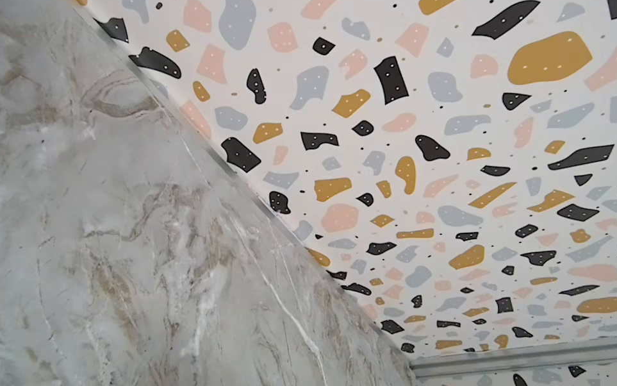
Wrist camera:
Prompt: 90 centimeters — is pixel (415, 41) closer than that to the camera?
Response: Yes

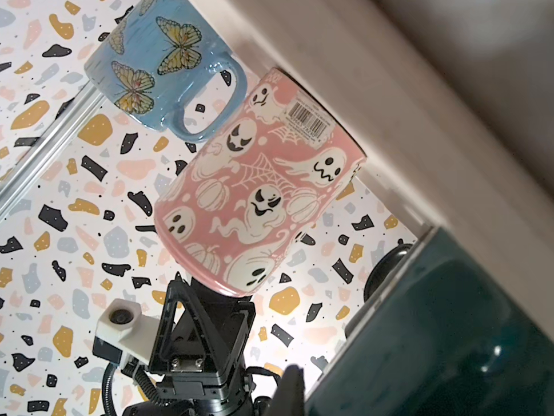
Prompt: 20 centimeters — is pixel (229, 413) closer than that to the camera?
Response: No

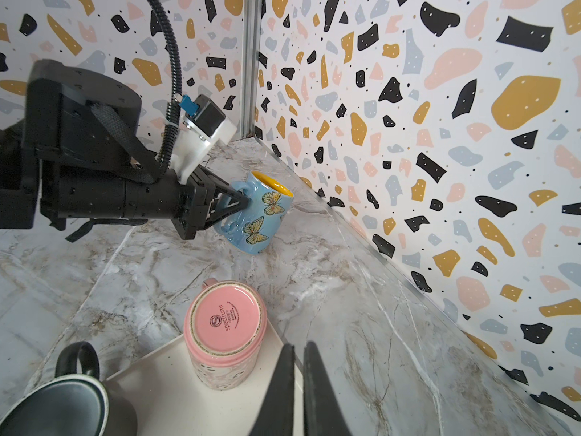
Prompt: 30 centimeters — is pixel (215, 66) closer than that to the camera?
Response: No

